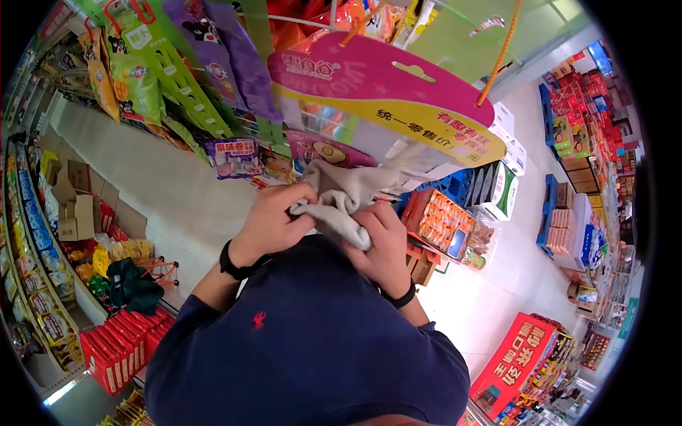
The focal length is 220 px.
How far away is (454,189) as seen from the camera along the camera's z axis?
54.92 inches

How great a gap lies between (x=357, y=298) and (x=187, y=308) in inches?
10.44

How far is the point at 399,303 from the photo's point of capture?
0.331 metres

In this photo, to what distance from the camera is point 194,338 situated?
0.638 feet

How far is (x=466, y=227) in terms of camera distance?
3.425ft

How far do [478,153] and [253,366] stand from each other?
29.0 cm

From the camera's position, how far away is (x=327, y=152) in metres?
0.313

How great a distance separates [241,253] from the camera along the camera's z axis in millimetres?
290

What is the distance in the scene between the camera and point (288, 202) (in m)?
0.273

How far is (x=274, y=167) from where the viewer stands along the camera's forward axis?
0.568m

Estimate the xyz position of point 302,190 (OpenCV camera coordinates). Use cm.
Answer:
(-1.9, -2.6, 28.0)

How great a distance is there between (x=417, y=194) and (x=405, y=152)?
3.942ft

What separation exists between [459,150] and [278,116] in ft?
0.622

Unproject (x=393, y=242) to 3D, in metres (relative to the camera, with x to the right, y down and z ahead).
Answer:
(0.100, 0.041, 0.273)

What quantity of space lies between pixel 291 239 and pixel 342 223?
0.068 metres

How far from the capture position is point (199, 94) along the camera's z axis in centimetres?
23.2

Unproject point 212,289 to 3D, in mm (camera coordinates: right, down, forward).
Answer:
(-176, 132, 320)
